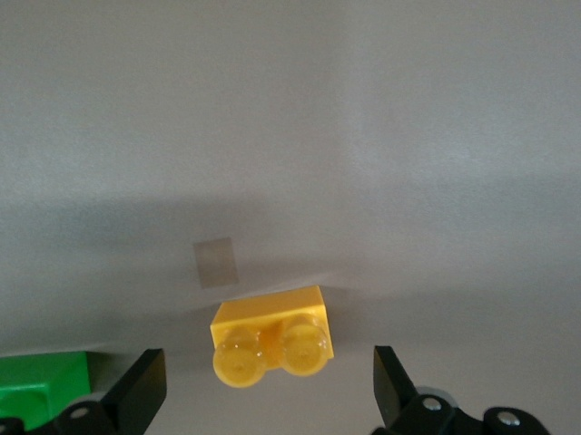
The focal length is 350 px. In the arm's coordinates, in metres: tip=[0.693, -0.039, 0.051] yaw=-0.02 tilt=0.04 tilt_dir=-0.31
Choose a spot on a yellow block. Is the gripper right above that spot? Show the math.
Yellow block: at (265, 333)
Spot straight below the gripper: (272, 330)
Error right in the image ≈ -0.004 m
Error up in the image ≈ -0.002 m
Image right, in the arm's axes = (cos(yaw), sin(yaw)) = (cos(-0.02), sin(-0.02)) = (1.000, -0.020)
Image up, in the arm's axes = (-sin(yaw), cos(yaw)) = (0.020, 1.000)
Move = error right × image right + error up × image up = -0.004 × (1.000, -0.020) + (-0.002) × (0.020, 1.000) = (-0.004, -0.002) m
Goal = tip + move = (0.693, -0.039) + (-0.004, -0.002) = (0.689, -0.041) m
Distance to move = √((-0.004)² + (-0.002)²) = 0.004 m
Lined up (within 0.02 m)? 0.004 < 0.02, so yes
